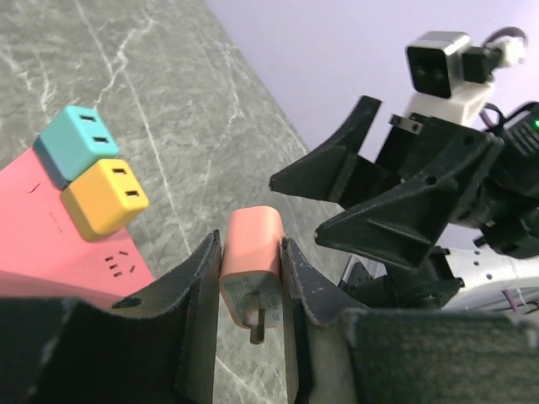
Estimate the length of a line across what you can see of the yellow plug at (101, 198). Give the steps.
Real span ≈ 4.9 cm
Endpoints: (71, 217), (135, 179)
Apparent span = sqrt((135 - 71)^2 + (217 - 179)^2) = 74 px
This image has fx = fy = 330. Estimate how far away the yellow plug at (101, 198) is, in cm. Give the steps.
Distance from the camera = focal length * real span / apparent span = 330 * 4.9 / 74 = 21.9 cm
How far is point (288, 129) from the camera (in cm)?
69.8
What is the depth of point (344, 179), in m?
0.30
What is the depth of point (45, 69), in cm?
31.4
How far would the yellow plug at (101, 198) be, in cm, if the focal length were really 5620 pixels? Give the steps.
Distance from the camera = focal length * real span / apparent span = 5620 * 4.9 / 74 = 372.1 cm
